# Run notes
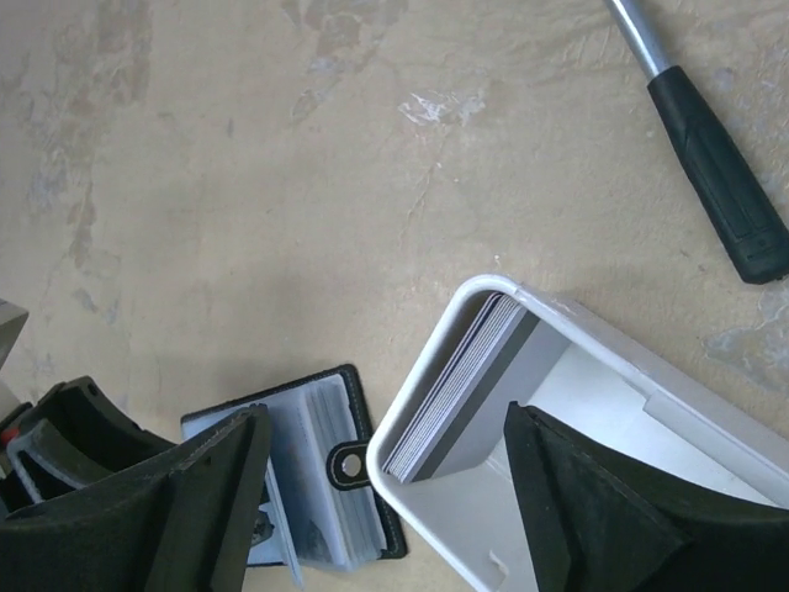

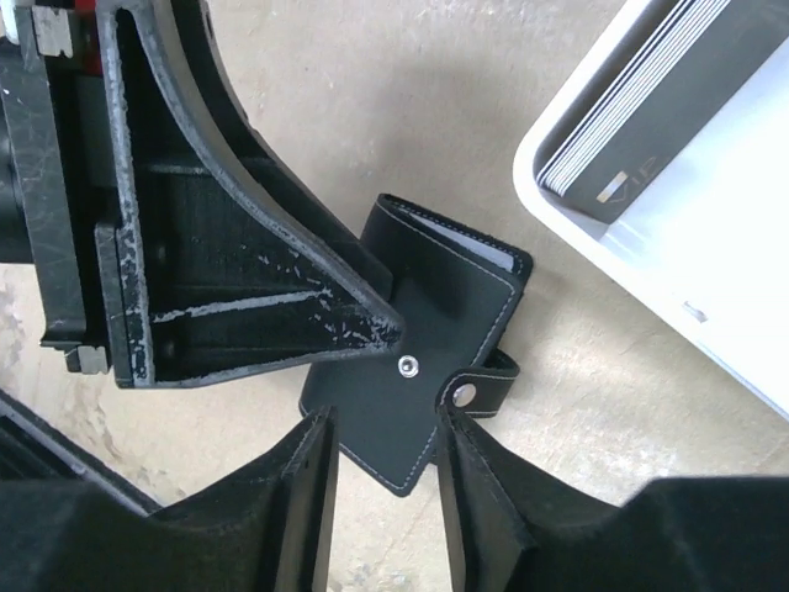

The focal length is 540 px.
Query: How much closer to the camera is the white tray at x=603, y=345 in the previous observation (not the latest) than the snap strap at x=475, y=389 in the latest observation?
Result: 0.037 m
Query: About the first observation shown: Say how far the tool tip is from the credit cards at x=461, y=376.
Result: 0.052 m
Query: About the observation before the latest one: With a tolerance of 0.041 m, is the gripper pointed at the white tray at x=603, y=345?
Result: no
